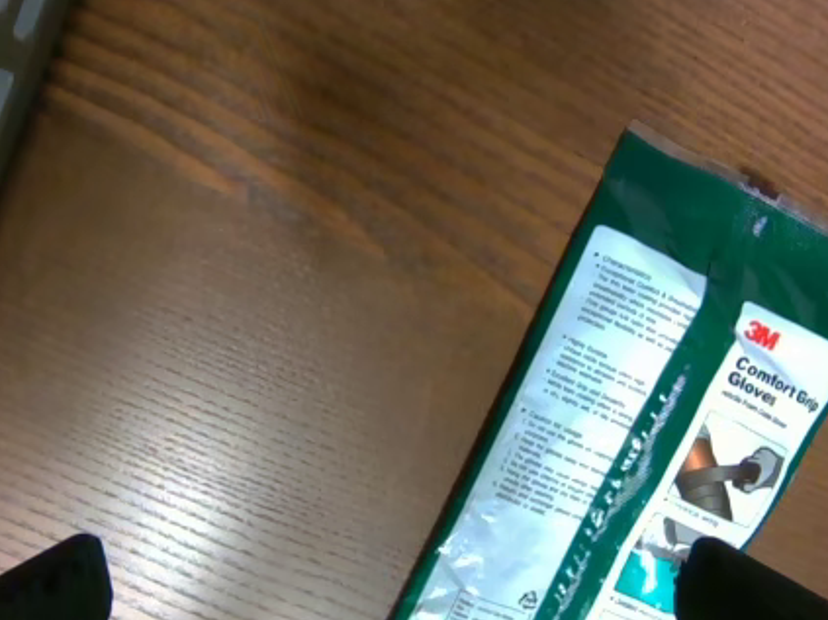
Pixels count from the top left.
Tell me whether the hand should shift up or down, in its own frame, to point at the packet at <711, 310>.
down

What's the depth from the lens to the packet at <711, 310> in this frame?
255 mm

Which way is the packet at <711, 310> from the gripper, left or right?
right

